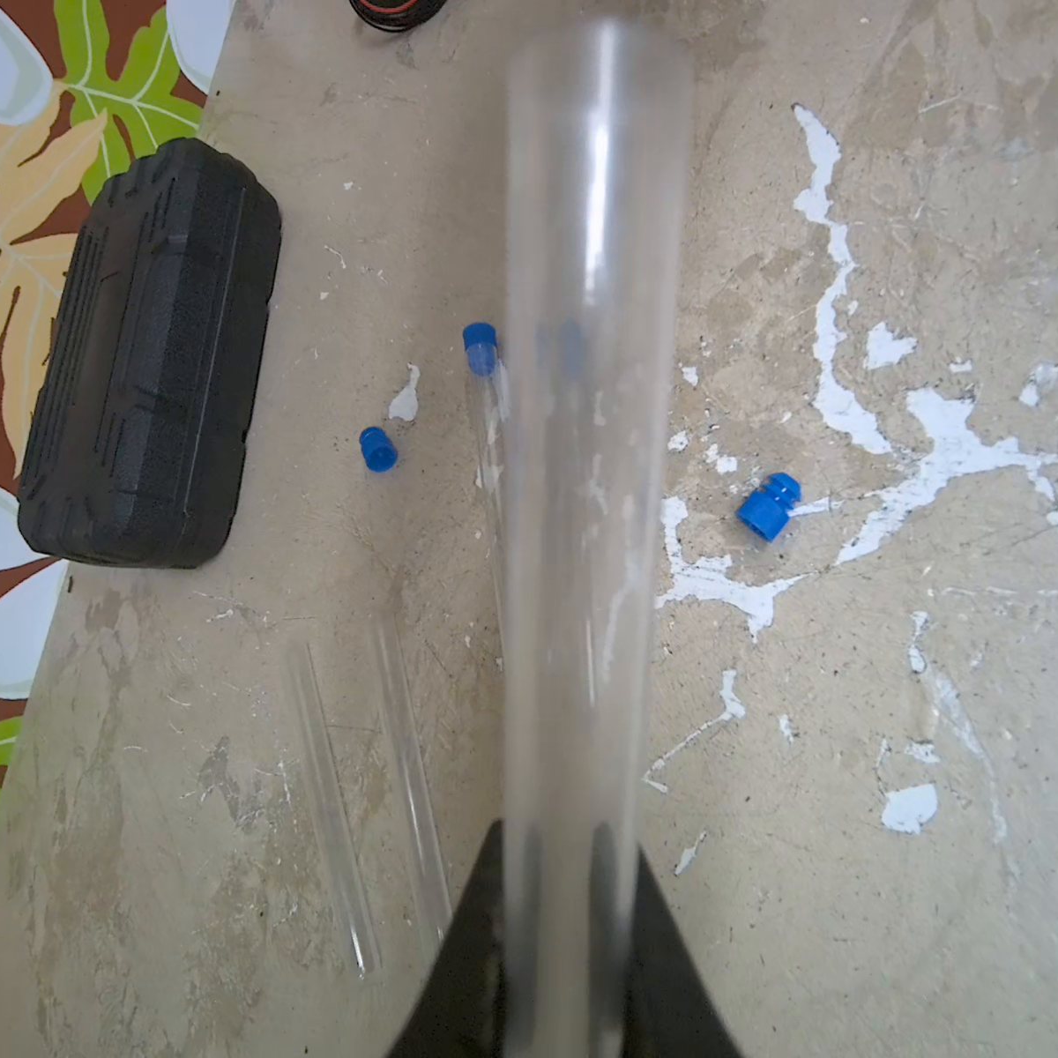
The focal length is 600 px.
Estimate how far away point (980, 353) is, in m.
0.195
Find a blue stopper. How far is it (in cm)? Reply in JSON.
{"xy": [764, 512], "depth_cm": 20.5}
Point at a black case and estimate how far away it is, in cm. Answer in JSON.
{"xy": [146, 398], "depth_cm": 32.8}
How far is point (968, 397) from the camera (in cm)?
19.4
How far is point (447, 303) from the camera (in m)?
0.319
